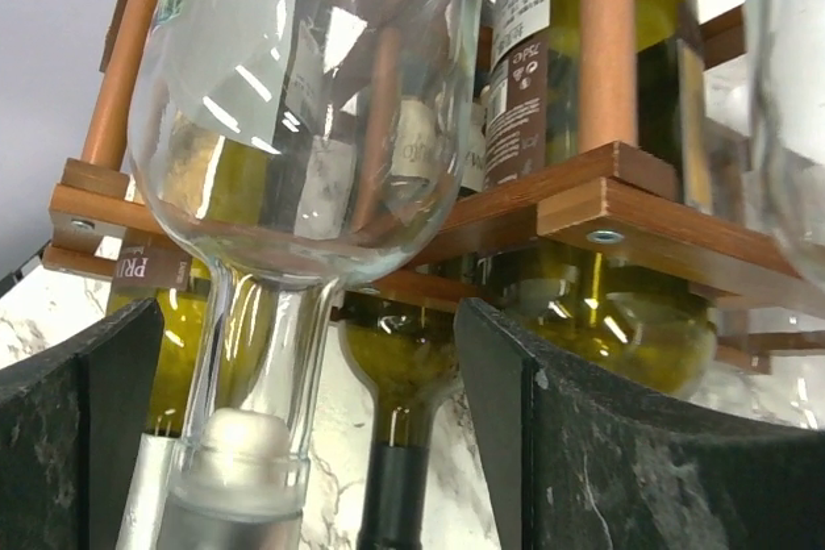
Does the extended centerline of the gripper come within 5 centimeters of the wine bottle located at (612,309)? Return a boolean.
false
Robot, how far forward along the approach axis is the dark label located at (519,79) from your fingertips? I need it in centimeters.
about 8.8 centimeters
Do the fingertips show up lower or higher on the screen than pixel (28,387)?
higher
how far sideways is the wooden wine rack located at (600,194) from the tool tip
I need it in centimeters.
right: 6.2 centimeters
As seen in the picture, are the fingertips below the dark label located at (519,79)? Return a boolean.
true
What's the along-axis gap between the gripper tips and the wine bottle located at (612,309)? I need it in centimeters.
about 1.1 centimeters
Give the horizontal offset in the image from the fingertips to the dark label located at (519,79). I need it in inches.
right: 2.8 inches
